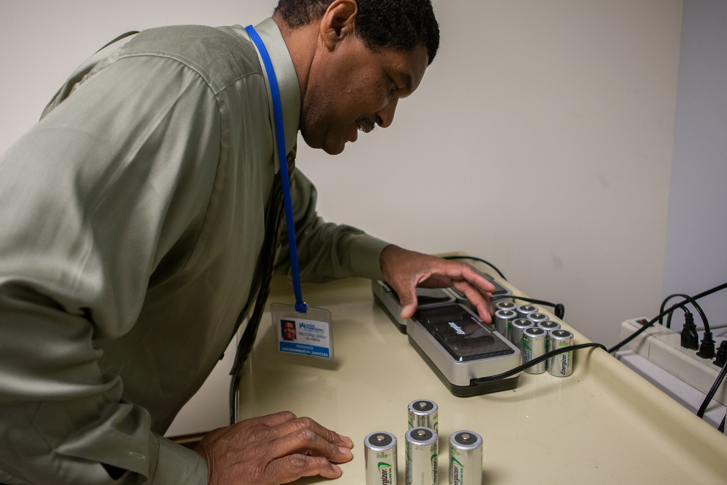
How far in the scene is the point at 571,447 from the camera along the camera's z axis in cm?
68

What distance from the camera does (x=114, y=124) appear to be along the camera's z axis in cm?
51

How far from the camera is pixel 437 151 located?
55.5 inches

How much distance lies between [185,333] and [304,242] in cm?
48

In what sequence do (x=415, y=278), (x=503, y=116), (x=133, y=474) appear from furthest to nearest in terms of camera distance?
(x=503, y=116), (x=415, y=278), (x=133, y=474)

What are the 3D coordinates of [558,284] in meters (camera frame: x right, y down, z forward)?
(0.56, 0.12, 1.59)

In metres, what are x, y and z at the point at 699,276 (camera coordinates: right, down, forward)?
(0.89, 0.09, 1.48)

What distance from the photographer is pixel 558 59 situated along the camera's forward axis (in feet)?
4.63

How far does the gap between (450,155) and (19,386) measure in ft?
3.78

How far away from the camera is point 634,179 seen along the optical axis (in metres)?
1.55

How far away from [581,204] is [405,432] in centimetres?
111

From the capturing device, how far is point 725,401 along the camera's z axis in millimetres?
846

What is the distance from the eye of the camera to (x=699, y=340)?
114cm

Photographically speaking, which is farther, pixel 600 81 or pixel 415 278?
pixel 600 81

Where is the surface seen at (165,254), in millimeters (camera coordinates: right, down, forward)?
(-243, 15, 655)

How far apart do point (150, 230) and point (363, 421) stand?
0.40m

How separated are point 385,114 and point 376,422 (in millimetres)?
475

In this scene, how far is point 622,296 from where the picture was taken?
1.63 metres

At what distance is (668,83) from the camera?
1486 millimetres

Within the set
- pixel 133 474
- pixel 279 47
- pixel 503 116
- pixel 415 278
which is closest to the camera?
pixel 133 474

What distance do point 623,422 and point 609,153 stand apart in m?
0.98
